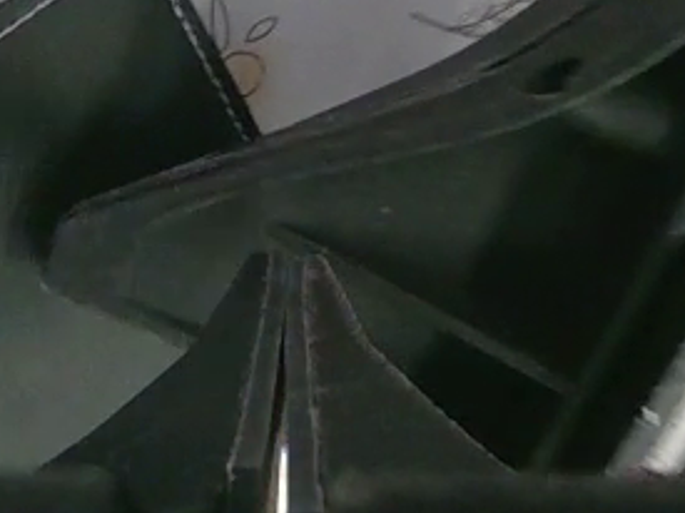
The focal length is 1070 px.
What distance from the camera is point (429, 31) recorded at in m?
0.21

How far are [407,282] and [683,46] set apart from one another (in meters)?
0.05

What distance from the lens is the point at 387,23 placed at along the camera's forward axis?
208mm

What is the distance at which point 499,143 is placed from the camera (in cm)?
15.6

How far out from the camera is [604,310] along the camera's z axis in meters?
0.16

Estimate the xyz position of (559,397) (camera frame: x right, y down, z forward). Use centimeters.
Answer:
(3.1, 2.0, 15.9)

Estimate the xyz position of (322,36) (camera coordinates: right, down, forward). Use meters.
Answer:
(-0.004, -0.042, 0.201)

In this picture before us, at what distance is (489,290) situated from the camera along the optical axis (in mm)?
164

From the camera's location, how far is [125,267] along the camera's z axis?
0.16 metres

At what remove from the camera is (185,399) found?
0.307 feet

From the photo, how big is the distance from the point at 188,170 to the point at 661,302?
71 millimetres

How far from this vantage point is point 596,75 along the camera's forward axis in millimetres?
143

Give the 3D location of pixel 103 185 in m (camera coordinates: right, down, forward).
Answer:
(-0.039, -0.012, 0.173)

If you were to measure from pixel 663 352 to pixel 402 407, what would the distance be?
66 mm

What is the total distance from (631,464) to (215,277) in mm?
65

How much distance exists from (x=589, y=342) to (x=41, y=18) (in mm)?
94

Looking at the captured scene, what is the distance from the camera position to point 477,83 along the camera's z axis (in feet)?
0.52
